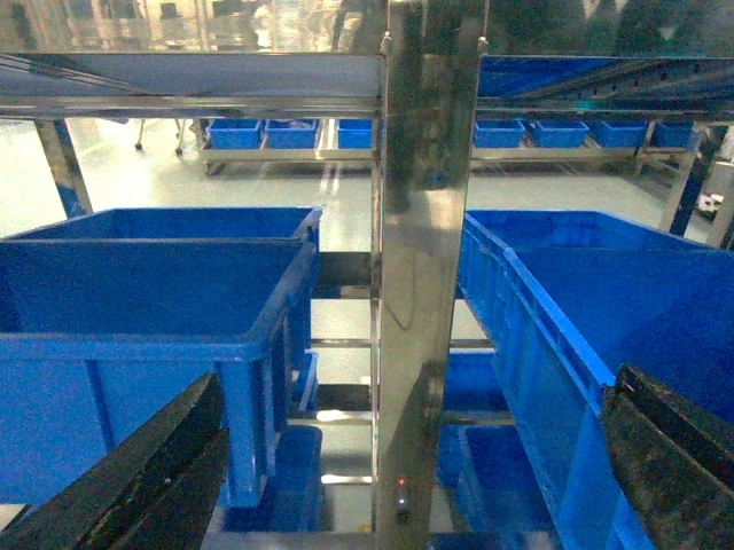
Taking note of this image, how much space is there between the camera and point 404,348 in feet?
0.81

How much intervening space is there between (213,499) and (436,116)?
0.513ft

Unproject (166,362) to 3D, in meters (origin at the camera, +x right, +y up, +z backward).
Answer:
(-0.163, -0.060, -0.359)

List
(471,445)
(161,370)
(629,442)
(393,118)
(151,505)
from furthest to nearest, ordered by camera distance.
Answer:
1. (471,445)
2. (161,370)
3. (393,118)
4. (629,442)
5. (151,505)

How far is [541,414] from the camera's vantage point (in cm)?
46.4

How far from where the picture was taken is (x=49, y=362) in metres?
0.36

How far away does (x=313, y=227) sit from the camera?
83.7 cm

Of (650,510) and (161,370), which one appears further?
(161,370)

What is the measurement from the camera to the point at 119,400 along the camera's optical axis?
1.225ft

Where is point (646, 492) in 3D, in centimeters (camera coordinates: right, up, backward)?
(5.1, -3.9, -8.6)

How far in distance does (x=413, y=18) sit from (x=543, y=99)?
49.2 cm

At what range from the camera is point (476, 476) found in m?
0.87

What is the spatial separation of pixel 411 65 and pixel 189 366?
0.933 feet

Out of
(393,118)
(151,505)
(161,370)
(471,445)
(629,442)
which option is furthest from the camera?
(471,445)

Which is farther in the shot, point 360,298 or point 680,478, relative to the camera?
point 360,298

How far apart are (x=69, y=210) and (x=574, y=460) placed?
104.7cm

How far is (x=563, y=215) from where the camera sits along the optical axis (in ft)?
3.34

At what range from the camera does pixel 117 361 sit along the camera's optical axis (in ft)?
1.18

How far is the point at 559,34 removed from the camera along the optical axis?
0.17 metres

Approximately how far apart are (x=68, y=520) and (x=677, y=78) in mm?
404

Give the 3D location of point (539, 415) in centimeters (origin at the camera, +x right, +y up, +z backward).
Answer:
(16.6, -13.3, -46.9)

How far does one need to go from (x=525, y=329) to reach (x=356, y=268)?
569mm
